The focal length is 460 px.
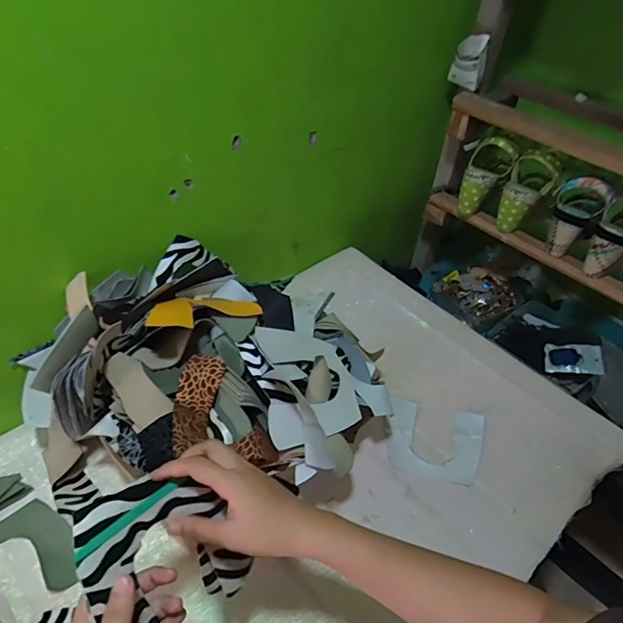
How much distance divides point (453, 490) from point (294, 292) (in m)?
0.437

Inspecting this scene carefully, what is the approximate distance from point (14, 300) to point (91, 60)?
0.287m

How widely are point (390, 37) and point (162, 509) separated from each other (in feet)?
2.545

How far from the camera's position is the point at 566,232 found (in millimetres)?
775

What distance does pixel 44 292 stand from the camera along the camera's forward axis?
569 mm

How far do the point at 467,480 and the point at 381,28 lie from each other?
2.316 ft

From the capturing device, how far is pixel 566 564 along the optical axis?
46.93 inches

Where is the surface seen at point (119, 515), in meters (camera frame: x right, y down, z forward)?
(-0.147, 0.157, 0.343)

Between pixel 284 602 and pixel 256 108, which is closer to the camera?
pixel 284 602

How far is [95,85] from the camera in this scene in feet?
1.607

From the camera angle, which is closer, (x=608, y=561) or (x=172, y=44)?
(x=172, y=44)

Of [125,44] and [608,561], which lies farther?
[608,561]

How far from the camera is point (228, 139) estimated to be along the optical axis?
25.04 inches

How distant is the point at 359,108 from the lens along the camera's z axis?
0.807 m

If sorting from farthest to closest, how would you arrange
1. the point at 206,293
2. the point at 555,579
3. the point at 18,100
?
the point at 555,579, the point at 206,293, the point at 18,100

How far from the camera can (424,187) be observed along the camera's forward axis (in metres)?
1.026

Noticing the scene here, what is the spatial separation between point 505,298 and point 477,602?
75.9 cm

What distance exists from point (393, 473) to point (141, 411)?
1.153 feet

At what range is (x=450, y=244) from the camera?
49.60 inches

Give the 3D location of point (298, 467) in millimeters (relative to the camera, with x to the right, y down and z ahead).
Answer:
(-15, 178, 510)

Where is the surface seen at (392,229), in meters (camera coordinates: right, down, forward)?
(0.185, -0.186, 1.057)

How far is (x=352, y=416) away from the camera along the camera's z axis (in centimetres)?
55.8

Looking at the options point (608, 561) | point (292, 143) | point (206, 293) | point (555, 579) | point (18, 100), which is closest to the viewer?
point (18, 100)
